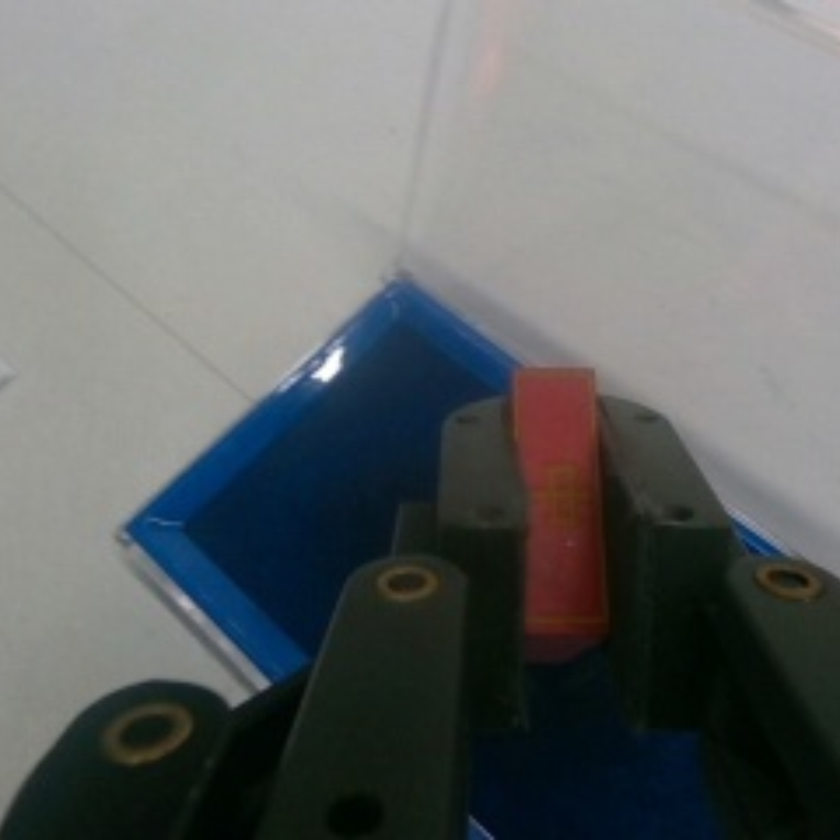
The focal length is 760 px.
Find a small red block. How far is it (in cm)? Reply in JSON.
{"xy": [561, 498], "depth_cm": 9.4}
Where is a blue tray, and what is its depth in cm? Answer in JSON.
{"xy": [267, 509], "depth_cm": 15.6}
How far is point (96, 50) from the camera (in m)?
0.24
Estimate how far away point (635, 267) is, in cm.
19.8
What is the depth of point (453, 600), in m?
0.07
